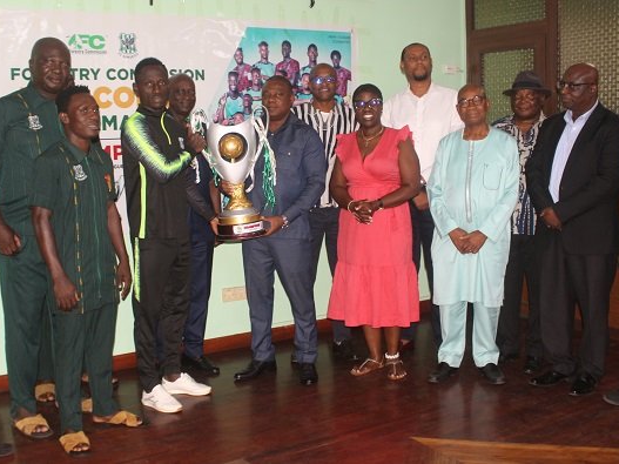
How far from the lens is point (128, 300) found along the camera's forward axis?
4799 millimetres

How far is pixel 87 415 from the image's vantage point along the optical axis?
3.94 metres

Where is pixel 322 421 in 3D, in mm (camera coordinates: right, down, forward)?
(63, 929, 3798)

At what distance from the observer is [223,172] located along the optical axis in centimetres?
399

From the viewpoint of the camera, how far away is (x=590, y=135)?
3992 millimetres

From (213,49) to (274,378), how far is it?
2134 mm

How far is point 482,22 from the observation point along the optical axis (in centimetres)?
613

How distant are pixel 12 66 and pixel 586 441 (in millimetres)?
3552

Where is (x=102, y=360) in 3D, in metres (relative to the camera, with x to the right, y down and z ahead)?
(-0.95, 0.59, 3.52)

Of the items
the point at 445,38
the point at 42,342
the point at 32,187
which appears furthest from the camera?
the point at 445,38

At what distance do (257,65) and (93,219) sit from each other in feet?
7.27

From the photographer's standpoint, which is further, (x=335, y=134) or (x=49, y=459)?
(x=335, y=134)

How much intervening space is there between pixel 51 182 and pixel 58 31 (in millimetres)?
1587

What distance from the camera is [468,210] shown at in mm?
4189

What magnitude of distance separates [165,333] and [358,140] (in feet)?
4.91

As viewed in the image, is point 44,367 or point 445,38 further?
point 445,38

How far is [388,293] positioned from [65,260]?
5.85ft

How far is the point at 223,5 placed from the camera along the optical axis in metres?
5.00

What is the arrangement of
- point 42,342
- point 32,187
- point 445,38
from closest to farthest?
point 32,187, point 42,342, point 445,38

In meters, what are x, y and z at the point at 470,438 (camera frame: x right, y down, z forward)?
(0.74, 0.95, 3.57)

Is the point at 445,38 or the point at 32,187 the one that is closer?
the point at 32,187

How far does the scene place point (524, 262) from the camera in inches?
183

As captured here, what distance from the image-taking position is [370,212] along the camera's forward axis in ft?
13.6
